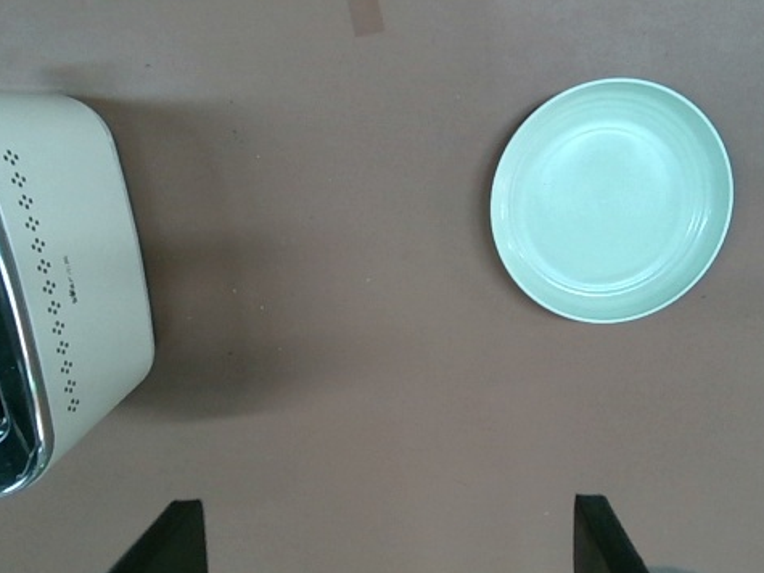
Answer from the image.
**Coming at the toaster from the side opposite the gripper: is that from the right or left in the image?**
Left

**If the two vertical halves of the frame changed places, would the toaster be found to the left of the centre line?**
No

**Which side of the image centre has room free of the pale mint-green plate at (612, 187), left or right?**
Left

